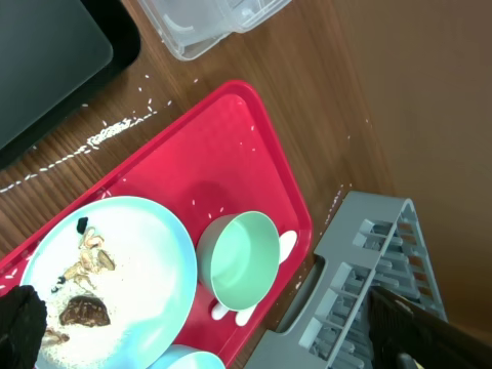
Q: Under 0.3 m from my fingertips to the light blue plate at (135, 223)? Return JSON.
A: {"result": true}
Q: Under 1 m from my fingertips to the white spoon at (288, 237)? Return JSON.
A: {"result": true}
